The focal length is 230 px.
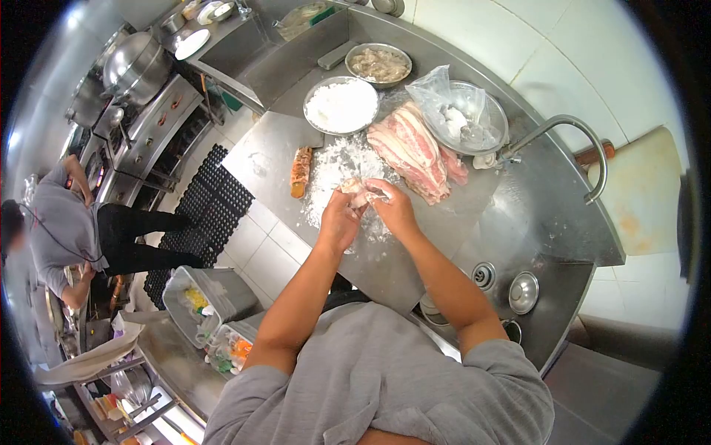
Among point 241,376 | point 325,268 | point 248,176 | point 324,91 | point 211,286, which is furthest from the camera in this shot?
point 211,286

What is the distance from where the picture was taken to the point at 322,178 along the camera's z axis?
0.519 meters

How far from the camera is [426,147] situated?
470mm

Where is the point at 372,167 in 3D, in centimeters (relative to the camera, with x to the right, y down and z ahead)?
(5.6, -13.3, 51.5)

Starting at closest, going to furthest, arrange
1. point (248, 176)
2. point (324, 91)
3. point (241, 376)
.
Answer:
1. point (241, 376)
2. point (324, 91)
3. point (248, 176)

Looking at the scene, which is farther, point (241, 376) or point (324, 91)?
point (324, 91)

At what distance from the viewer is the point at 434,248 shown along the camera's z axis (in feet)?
1.268

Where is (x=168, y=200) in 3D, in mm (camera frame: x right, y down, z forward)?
(-1464, -201, 1418)

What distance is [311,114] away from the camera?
1.510ft

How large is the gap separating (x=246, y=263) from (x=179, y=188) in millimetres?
862

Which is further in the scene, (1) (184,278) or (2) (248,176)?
(1) (184,278)

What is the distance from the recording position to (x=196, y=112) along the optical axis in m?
1.189

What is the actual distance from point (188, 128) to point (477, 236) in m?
1.841

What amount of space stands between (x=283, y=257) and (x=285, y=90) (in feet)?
3.353

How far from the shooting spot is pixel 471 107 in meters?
0.444

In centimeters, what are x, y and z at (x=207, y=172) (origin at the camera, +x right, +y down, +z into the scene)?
(-105.6, -40.1, 144.4)

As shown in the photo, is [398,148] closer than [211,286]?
Yes

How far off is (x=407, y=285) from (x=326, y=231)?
0.226 m

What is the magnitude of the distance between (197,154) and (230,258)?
84.7cm

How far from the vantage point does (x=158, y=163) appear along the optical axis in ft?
3.679

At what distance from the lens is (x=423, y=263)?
38.8cm

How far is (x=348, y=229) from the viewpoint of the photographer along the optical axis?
0.425 metres

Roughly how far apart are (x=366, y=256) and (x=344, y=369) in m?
0.283
